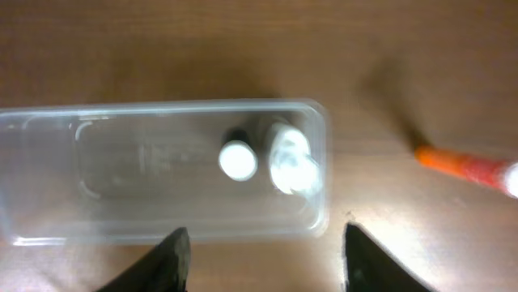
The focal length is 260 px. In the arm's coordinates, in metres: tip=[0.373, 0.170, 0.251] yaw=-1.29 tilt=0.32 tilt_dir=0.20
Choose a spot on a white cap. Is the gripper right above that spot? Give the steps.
White cap: at (238, 158)
Going straight down, the gripper lands at: (253, 166)
Offset right in the picture ≈ -0.013 m
Offset up in the picture ≈ 0.008 m
Picture right, in the arm's axes = (cos(yaw), sin(yaw)) = (cos(-1.29), sin(-1.29)) = (0.277, -0.961)
Picture up, in the arm's axes = (-sin(yaw), cos(yaw)) = (0.961, 0.277)
Move = offset right × picture right + offset up × picture up = -0.013 × (0.277, -0.961) + 0.008 × (0.961, 0.277) = (0.004, 0.015) m
Target = tip + move = (0.373, 0.170) + (0.004, 0.015) = (0.377, 0.185) m
Distance to move = √(0.004² + 0.015²) = 0.016 m
Lined up (within 0.02 m)? 0.016 < 0.02, so yes
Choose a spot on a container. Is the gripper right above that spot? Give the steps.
Container: at (114, 178)
Going straight down, the gripper lands at: (253, 166)
Offset right in the picture ≈ -0.186 m
Offset up in the picture ≈ -0.039 m
Picture right, in the arm's axes = (cos(yaw), sin(yaw)) = (cos(-1.29), sin(-1.29)) = (0.277, -0.961)
Picture up, in the arm's axes = (-sin(yaw), cos(yaw)) = (0.961, 0.277)
Move = offset right × picture right + offset up × picture up = -0.186 × (0.277, -0.961) + (-0.039) × (0.961, 0.277) = (-0.089, 0.168) m
Target = tip + move = (0.373, 0.170) + (-0.089, 0.168) = (0.284, 0.338) m
Distance to move = √((-0.089)² + 0.168²) = 0.190 m
Lined up (within 0.02 m)? 0.190 ≥ 0.02, so no
